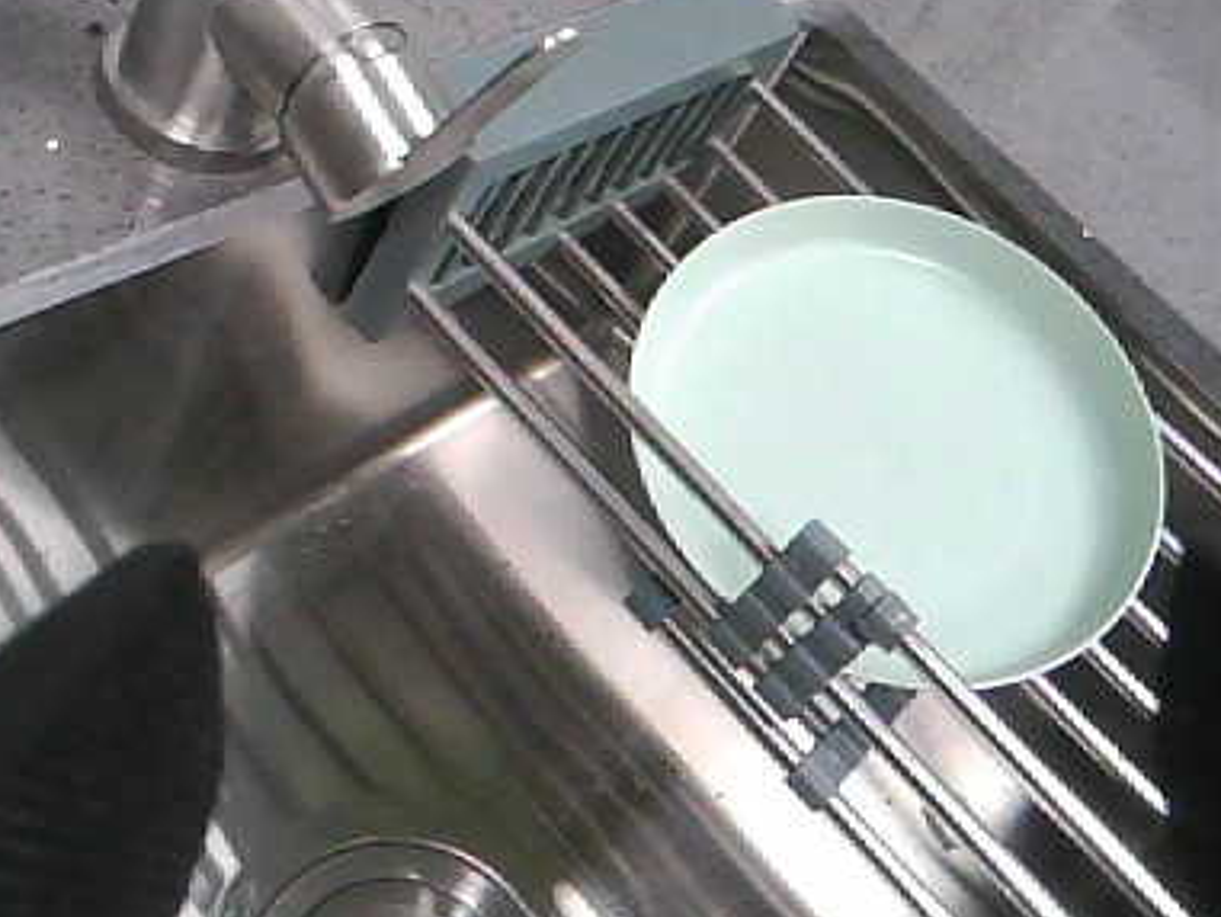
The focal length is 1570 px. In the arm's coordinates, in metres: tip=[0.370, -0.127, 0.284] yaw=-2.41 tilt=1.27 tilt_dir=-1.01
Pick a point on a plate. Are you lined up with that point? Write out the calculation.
Plate: at (898, 428)
Going straight down, the gripper lands: below the picture
Offset right in the picture ≈ 0.218 m
Offset up in the picture ≈ 0.299 m
Picture right, in the arm's axes = (cos(yaw), sin(yaw)) = (cos(-2.41), sin(-2.41)) = (-0.744, -0.668)
Picture up, in the arm's axes = (-sin(yaw), cos(yaw)) = (0.668, -0.744)
Move = offset right × picture right + offset up × picture up = 0.218 × (-0.744, -0.668) + 0.299 × (0.668, -0.744) = (0.038, -0.368) m
Goal = tip + move = (0.370, -0.127) + (0.038, -0.368) = (0.408, -0.495) m
Length of the move = √(0.038² + (-0.368)²) = 0.370 m
Lined up (within 0.02 m)? 0.370 ≥ 0.02, so no
